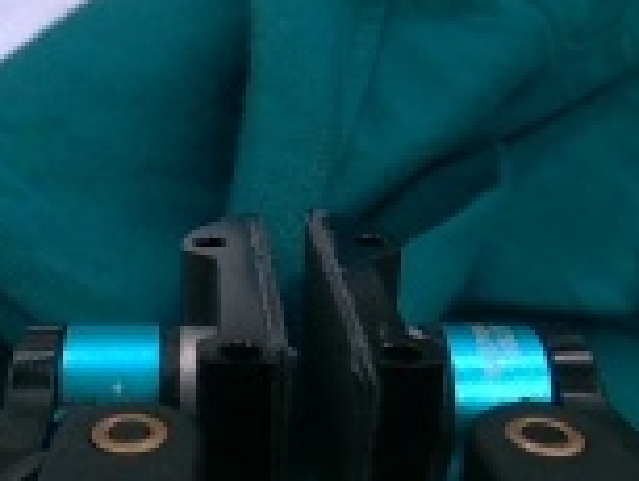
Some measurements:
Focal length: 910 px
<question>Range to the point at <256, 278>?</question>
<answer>3.8 in</answer>
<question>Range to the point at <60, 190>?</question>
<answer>5.7 in</answer>
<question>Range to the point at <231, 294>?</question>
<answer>3.7 in</answer>
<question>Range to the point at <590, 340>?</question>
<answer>7.5 in</answer>
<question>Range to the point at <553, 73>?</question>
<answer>8.6 in</answer>
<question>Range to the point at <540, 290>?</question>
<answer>7.6 in</answer>
